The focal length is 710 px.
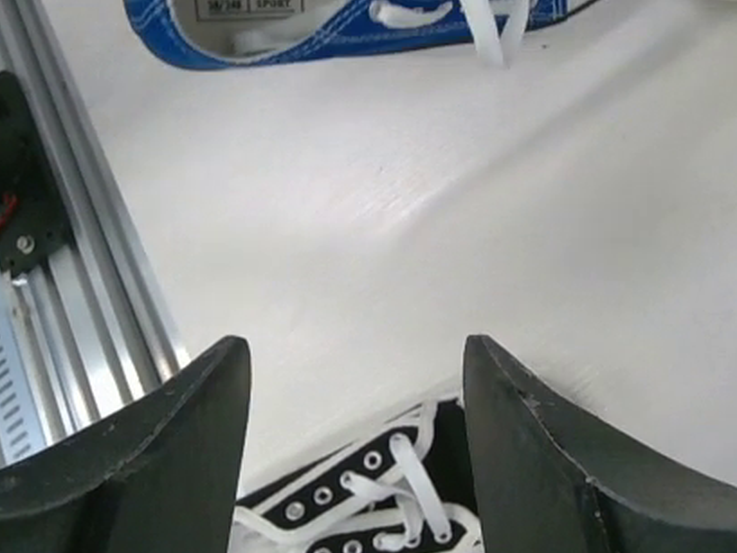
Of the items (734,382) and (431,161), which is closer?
(734,382)

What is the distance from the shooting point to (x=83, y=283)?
1.779 ft

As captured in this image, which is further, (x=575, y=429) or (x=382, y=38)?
(x=382, y=38)

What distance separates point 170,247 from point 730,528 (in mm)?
507

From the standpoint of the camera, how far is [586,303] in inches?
15.49

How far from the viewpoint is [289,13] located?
29.3 cm

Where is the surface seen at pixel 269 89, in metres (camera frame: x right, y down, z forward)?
(-0.073, -0.139, 0.520)

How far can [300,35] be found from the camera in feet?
0.961

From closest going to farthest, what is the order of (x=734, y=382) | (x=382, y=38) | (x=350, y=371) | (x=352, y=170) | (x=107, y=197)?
(x=382, y=38) < (x=734, y=382) < (x=350, y=371) < (x=352, y=170) < (x=107, y=197)

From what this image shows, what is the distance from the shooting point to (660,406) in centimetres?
36.6

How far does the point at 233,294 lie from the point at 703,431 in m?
0.301

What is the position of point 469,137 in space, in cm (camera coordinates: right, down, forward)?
(6.4, -8.8, 44.6)

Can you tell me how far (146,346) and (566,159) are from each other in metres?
0.315

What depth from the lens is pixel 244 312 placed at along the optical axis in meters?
0.480

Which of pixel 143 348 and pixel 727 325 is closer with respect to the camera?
pixel 727 325

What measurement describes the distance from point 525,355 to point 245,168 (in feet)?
0.793

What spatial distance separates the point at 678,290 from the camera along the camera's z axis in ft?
1.233

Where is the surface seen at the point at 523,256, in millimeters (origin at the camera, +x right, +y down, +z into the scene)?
(91, -12, 414)

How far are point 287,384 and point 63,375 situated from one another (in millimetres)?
189

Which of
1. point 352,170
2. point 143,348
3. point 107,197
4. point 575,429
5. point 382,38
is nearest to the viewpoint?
point 575,429

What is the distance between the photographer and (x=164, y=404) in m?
0.105

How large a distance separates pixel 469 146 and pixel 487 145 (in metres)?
0.012

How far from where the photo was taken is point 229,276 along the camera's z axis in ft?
1.616
